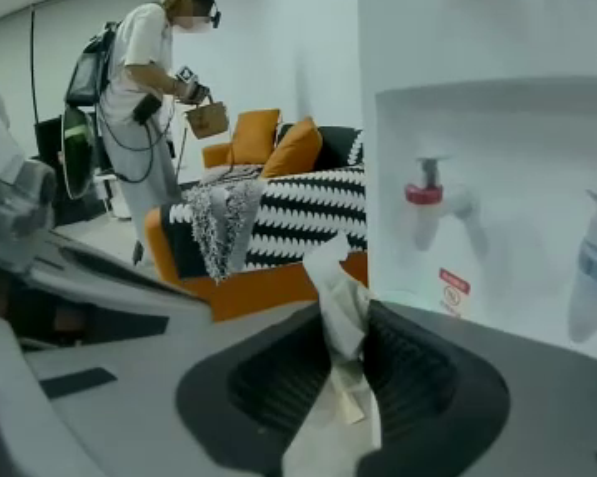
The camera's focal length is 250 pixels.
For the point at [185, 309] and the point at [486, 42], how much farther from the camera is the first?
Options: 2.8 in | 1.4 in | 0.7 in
2.8 in

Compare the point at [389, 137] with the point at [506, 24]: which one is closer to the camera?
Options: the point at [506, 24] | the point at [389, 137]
the point at [506, 24]

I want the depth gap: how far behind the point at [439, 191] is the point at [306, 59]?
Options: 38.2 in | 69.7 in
38.2 in

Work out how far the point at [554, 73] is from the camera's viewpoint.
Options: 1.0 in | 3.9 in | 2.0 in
2.0 in

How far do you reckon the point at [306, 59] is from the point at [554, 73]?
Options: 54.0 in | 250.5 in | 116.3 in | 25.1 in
54.0 in

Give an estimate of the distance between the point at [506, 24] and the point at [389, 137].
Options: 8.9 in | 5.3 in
5.3 in

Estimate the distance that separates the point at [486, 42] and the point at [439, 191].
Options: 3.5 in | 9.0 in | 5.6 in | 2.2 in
3.5 in

